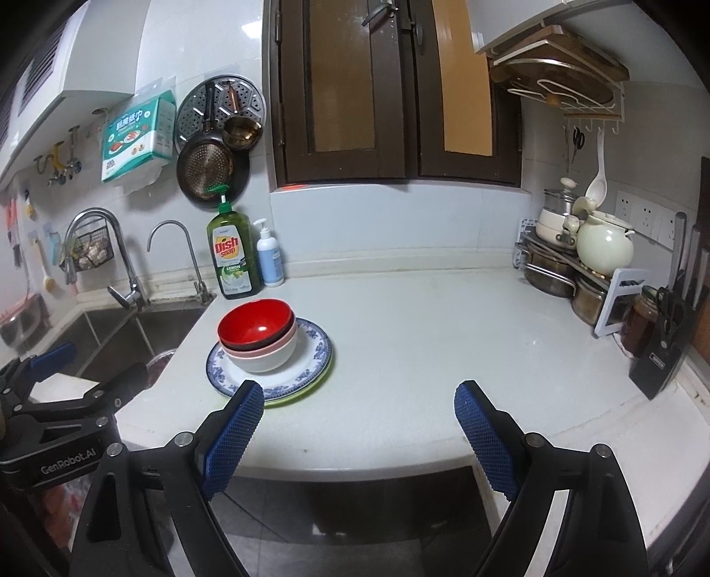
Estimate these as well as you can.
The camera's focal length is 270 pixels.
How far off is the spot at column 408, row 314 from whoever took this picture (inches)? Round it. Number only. 22
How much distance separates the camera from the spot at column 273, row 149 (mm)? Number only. 621
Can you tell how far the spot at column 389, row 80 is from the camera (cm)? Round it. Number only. 48
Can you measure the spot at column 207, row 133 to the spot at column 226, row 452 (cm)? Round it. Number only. 73
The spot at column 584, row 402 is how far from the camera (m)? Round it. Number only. 0.30
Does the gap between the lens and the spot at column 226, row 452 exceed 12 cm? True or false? False.
